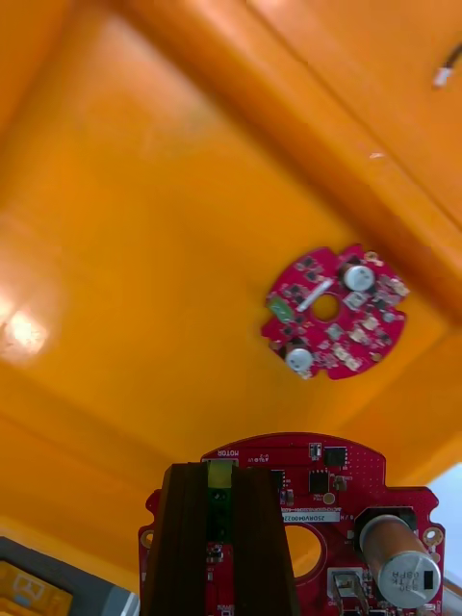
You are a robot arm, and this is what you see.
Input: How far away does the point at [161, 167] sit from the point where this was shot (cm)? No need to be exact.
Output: The depth is 22 centimetres.
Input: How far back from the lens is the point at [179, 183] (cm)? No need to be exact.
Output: Around 22 centimetres.
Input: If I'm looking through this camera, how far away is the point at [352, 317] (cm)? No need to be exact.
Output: The depth is 25 centimetres.
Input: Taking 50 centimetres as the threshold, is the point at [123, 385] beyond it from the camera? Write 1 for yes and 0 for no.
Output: 0
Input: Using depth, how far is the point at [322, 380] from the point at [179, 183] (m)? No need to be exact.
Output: Estimated: 0.17 metres.
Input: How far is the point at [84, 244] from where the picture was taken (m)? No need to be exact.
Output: Close to 0.23 metres.
